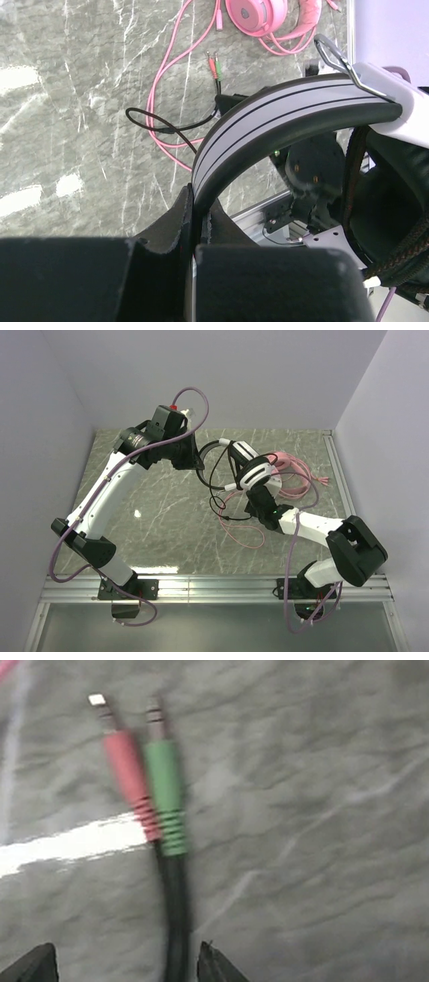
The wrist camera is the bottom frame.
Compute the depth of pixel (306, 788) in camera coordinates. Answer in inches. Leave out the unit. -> 7.0
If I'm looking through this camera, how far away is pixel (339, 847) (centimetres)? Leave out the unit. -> 17.6
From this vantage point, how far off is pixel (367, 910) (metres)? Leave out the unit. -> 0.174
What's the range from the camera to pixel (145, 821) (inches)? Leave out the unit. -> 7.2
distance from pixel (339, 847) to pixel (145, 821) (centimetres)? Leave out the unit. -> 5.8
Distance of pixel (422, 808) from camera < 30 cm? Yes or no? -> Yes.
